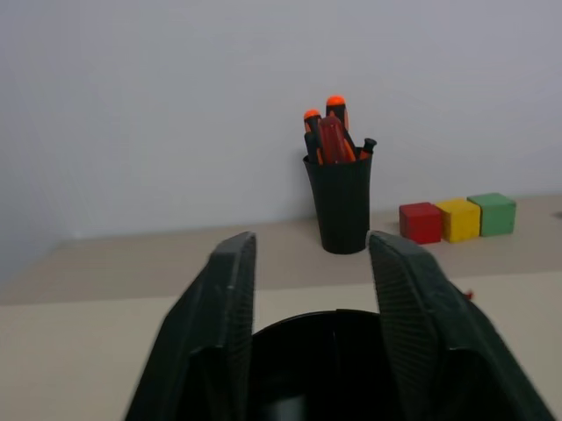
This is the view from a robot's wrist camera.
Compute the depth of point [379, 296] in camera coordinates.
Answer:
~9.4 centimetres
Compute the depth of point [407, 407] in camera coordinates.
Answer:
~7.4 centimetres
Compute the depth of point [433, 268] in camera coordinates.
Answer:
~7.3 centimetres
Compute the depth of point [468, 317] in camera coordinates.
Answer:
~6.4 centimetres
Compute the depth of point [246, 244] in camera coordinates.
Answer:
~9.0 centimetres
